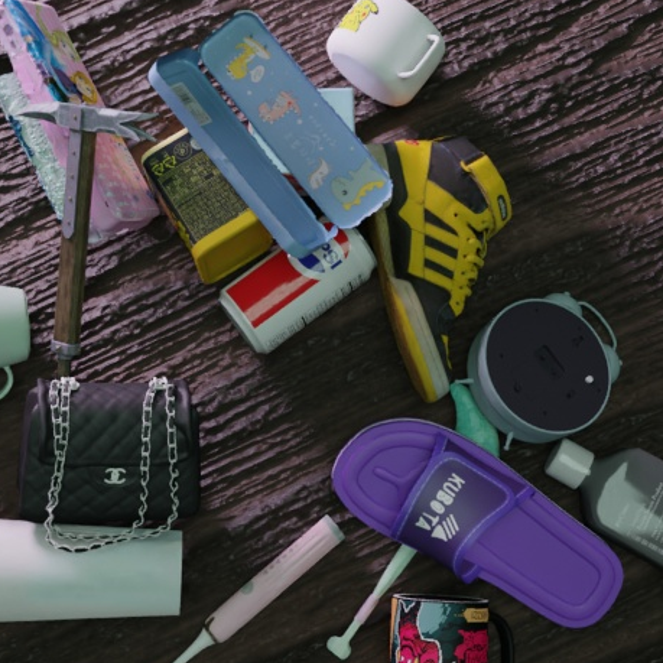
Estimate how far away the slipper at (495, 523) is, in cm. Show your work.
Edge pixels: (346, 443), (618, 595)
Actual span across the line of sight: about 26.2 cm
Apparent span = sqrt((618 - 346)^2 + (595 - 443)^2) = 312 px
Focal length: about 1330 px
Depth = focal length * actual span / apparent span = 1330 * 26.2 / 312 = 111.7 cm
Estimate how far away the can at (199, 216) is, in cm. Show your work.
Edge pixels: (167, 137), (244, 267)
Actual span across the line of sight: about 13.2 cm
Apparent span = sqrt((244 - 167)^2 + (267 - 137)^2) = 151 px
Depth = focal length * actual span / apparent span = 1330 * 13.2 / 151 = 116.3 cm
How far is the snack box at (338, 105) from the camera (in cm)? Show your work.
Edge pixels: (264, 153), (355, 91)
Actual span across the line of sight: about 9.8 cm
Apparent span = sqrt((355 - 264)^2 + (153 - 91)^2) = 110 px
Depth = focal length * actual span / apparent span = 1330 * 9.8 / 110 = 118.5 cm
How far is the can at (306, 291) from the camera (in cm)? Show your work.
Edge pixels: (236, 327), (361, 235)
Actual span across the line of sight: about 13.8 cm
Apparent span = sqrt((361 - 236)^2 + (327 - 235)^2) = 155 px
Depth = focal length * actual span / apparent span = 1330 * 13.8 / 155 = 118.4 cm
